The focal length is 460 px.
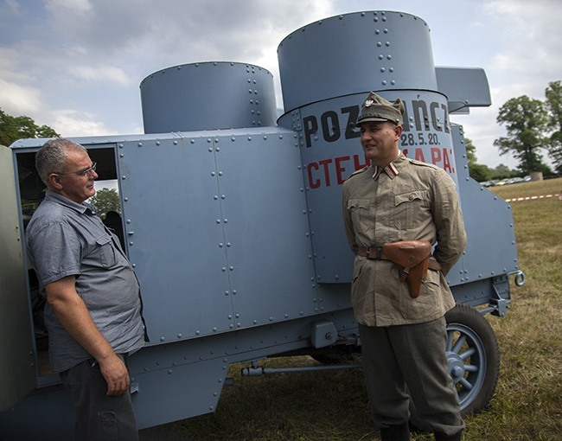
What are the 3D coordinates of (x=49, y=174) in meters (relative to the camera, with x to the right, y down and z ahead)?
(-1.00, -0.20, 1.99)

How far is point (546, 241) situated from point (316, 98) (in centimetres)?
866

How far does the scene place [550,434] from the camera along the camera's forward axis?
9.33 ft

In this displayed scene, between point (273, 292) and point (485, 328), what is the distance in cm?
154

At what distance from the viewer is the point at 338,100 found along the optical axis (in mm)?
2785

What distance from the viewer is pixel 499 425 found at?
2.99 meters

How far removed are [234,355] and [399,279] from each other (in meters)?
1.14

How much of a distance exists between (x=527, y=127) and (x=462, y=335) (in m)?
55.9

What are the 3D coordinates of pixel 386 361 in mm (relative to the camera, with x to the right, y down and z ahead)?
(558, 751, 2443)

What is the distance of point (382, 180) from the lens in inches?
93.7

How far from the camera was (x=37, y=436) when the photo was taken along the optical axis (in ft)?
8.22

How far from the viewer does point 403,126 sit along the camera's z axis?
110 inches

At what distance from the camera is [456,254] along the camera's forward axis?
2.39 m

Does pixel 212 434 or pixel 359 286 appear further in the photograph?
pixel 212 434

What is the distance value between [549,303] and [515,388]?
2460 millimetres

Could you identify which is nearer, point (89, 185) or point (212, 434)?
point (89, 185)

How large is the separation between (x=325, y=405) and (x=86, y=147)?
8.76 ft

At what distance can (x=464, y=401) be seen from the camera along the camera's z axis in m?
3.15

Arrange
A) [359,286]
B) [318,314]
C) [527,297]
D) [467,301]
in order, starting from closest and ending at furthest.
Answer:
1. [359,286]
2. [318,314]
3. [467,301]
4. [527,297]

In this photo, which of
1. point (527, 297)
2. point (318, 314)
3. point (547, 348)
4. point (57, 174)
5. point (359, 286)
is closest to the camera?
point (57, 174)

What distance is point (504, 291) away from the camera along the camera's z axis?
11.9ft

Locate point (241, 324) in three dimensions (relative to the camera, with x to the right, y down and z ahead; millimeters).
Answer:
(-230, 610, 2691)
